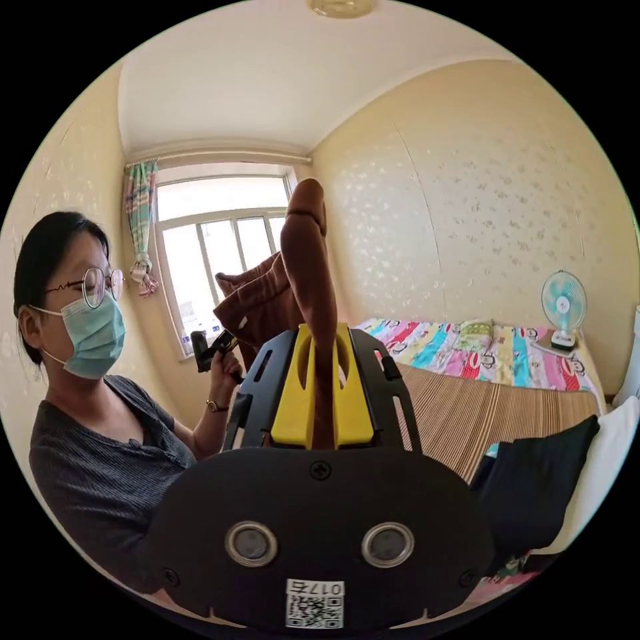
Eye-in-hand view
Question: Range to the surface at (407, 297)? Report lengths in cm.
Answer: 176 centimeters

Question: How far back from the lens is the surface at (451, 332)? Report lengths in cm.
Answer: 132 centimeters

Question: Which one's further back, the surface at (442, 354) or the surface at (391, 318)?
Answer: the surface at (391, 318)

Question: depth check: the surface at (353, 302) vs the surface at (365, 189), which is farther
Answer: the surface at (353, 302)

